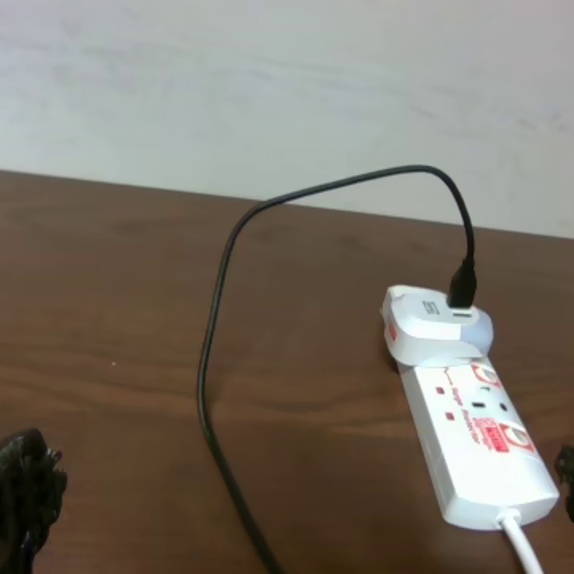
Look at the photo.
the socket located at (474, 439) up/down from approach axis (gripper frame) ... down: 13 cm
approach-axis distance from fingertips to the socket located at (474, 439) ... 16 cm
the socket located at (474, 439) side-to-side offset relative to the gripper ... right: 10 cm
